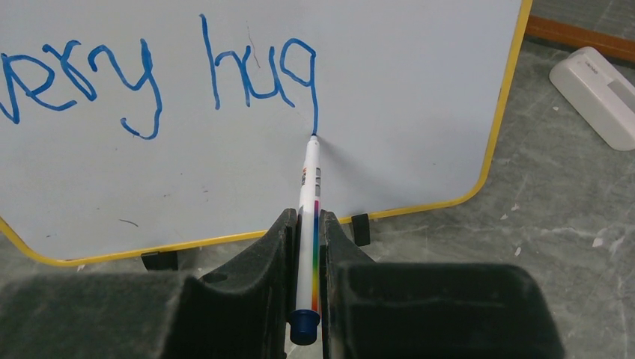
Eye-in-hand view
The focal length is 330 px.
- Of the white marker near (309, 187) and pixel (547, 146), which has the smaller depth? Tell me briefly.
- The white marker near (309, 187) sits closer.
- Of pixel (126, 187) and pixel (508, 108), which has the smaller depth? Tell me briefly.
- Pixel (126, 187) sits closer.
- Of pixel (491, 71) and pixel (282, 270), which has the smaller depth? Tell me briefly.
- Pixel (282, 270) sits closer.
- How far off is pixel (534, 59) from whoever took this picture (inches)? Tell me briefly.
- I'd estimate 13.3 in.
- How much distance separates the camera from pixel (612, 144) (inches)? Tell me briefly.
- Depth: 12.1 in.
